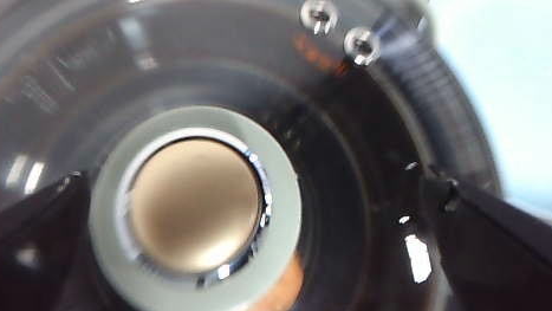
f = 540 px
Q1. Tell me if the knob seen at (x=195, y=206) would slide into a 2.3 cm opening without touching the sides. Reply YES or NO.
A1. NO.

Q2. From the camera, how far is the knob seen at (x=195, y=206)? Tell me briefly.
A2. From the lens, the knob seen at (x=195, y=206) is about 16.2 cm away.

